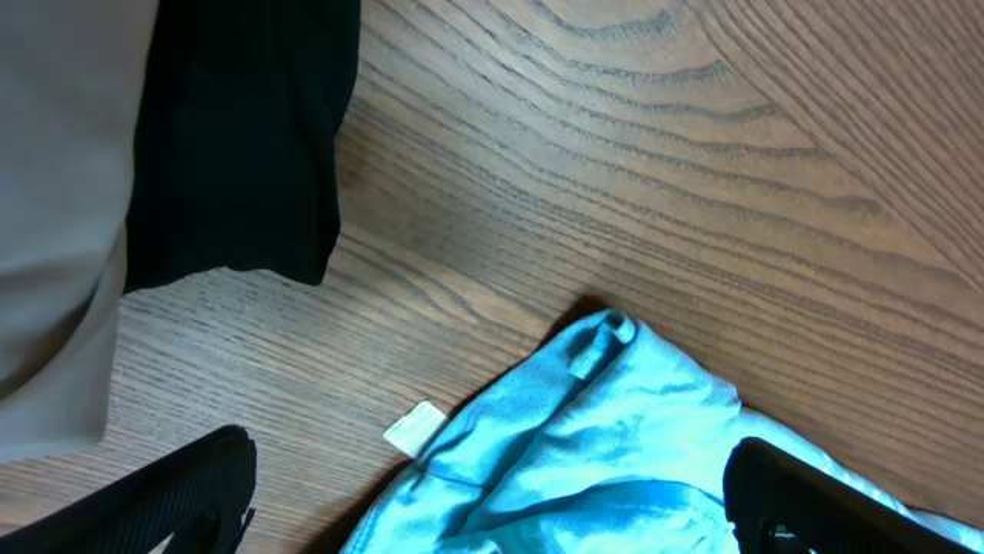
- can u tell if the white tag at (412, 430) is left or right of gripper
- left
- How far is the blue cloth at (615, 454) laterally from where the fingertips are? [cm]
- right: 5.3 cm
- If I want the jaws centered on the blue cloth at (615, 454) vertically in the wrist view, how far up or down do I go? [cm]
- down: 9.0 cm
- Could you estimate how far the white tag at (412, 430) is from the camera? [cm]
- 22.5 cm
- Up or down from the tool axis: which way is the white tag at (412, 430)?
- down
